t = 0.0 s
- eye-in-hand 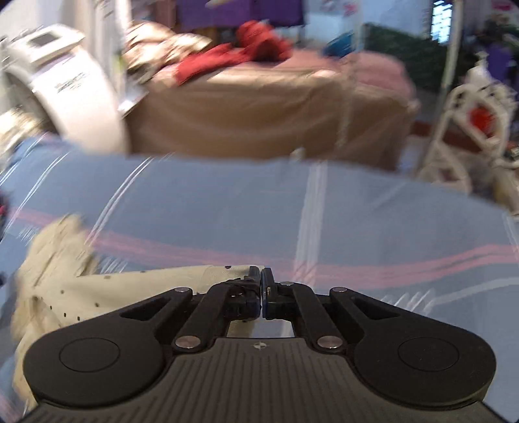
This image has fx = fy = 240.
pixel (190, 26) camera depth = 1.437 m
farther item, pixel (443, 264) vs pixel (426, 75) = pixel (426, 75)
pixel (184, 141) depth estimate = 1.101 m
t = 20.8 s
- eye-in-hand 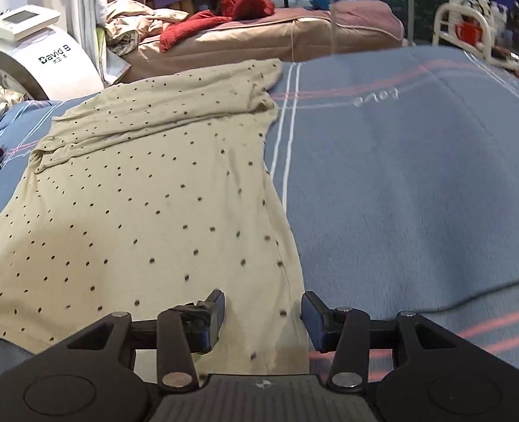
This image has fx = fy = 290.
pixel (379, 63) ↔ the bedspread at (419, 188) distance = 0.280 m
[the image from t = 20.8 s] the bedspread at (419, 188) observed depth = 0.204 m
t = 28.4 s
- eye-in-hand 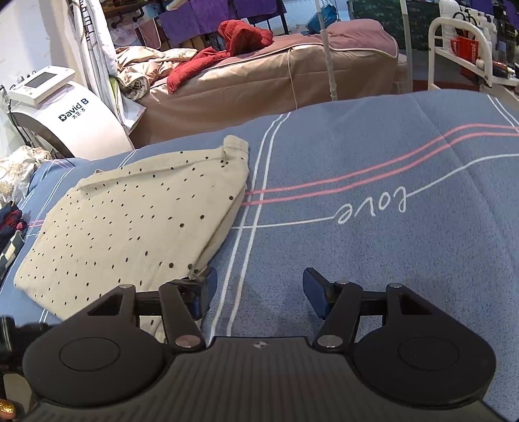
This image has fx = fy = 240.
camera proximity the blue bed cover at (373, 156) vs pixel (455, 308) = pixel (455, 308)
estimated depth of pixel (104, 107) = 0.920 m
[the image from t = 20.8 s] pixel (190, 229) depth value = 0.220 m
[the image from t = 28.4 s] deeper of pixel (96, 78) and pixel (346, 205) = pixel (96, 78)
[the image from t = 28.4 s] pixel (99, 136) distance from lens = 0.887 m
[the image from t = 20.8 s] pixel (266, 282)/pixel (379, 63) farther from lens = pixel (379, 63)
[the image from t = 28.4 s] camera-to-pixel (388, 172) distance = 0.188 m
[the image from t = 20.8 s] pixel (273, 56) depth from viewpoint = 1.025 m
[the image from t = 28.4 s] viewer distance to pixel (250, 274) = 0.187 m
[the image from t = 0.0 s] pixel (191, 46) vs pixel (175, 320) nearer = pixel (175, 320)
